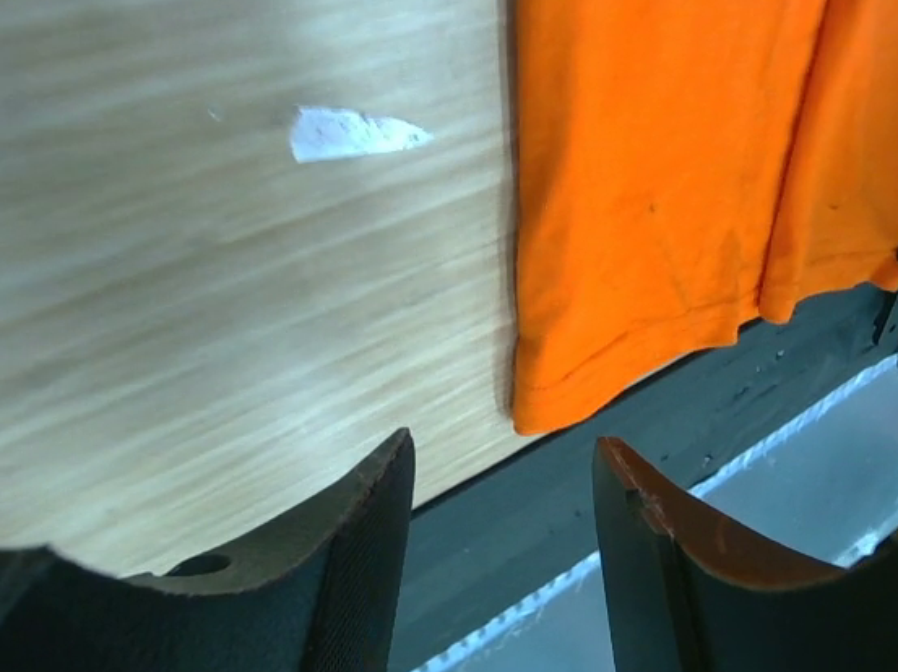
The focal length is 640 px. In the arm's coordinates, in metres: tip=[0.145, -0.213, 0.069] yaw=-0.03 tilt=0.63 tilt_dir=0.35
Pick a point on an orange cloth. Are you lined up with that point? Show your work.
Orange cloth: at (738, 132)
Spot straight below the gripper: (389, 316)
Gap right in the image ≈ 0.139 m
Gap up in the image ≈ 0.032 m
Image right, in the arm's axes = (cos(yaw), sin(yaw)) = (cos(-0.03), sin(-0.03)) = (1.000, -0.030)
Image up, in the arm's axes = (-sin(yaw), cos(yaw)) = (0.030, 1.000)
Move = gap right × image right + gap up × image up = 0.139 × (1.000, -0.030) + 0.032 × (0.030, 1.000) = (0.140, 0.028) m
Goal = tip + move = (0.145, -0.213) + (0.140, 0.028) = (0.285, -0.185) m
Distance to move = √(0.140² + 0.028²) = 0.143 m
Lined up (within 0.02 m)? 0.143 ≥ 0.02, so no
